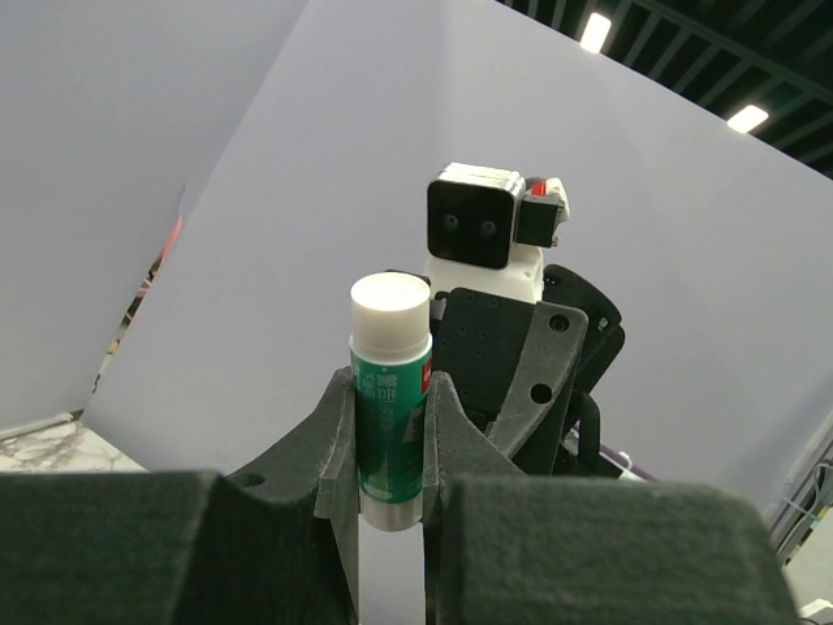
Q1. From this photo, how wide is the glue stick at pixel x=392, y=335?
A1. In reality, the glue stick at pixel x=392, y=335 is 1.6 cm wide.

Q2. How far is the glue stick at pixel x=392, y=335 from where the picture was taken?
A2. Seen from the camera, the glue stick at pixel x=392, y=335 lies at a depth of 11.2 cm.

